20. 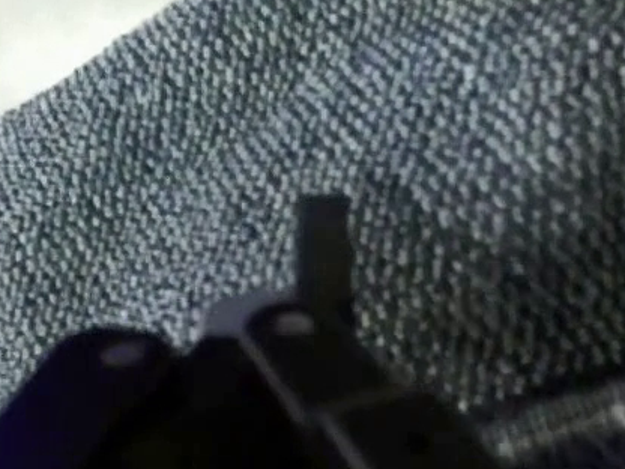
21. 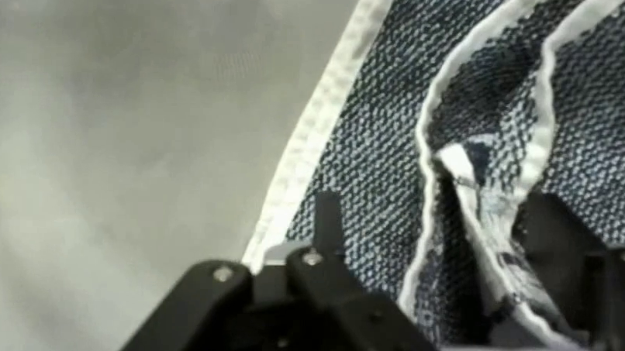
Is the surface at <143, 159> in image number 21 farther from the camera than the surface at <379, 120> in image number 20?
yes
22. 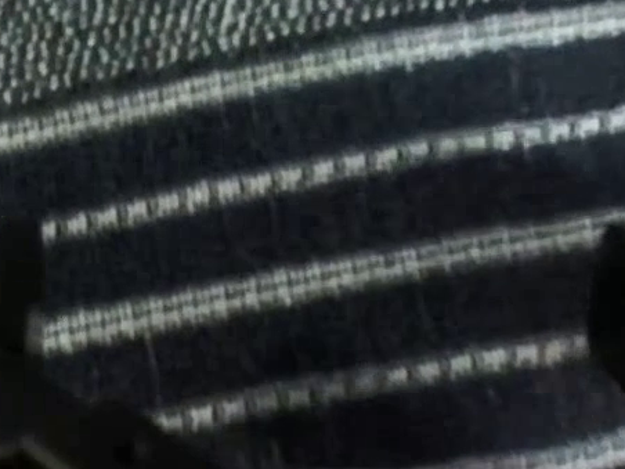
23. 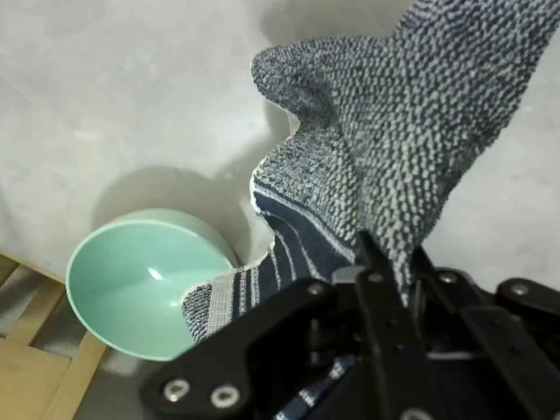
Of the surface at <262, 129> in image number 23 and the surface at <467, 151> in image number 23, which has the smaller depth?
the surface at <467, 151> in image number 23
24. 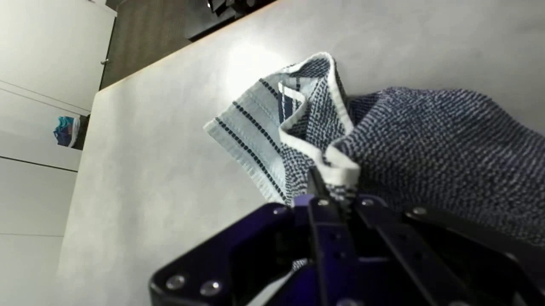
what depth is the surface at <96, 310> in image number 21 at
about 23.6 centimeters
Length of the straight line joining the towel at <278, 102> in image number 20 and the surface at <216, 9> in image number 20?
about 2.8 centimeters
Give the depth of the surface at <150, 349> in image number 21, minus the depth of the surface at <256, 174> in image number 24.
-24.5 centimeters
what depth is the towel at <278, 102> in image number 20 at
about 21.0 centimeters
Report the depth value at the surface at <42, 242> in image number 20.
about 23.7 centimeters
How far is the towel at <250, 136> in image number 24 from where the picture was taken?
about 33.4 centimeters
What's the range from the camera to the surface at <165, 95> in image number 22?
about 19.1 centimeters
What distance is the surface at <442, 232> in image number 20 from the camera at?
about 17.3 centimeters
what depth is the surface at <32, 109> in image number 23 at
about 39.7 centimeters
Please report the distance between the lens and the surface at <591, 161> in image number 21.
about 19.8 centimeters
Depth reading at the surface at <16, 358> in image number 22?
about 11.4 centimeters
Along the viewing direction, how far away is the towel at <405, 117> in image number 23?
about 13.8 centimeters
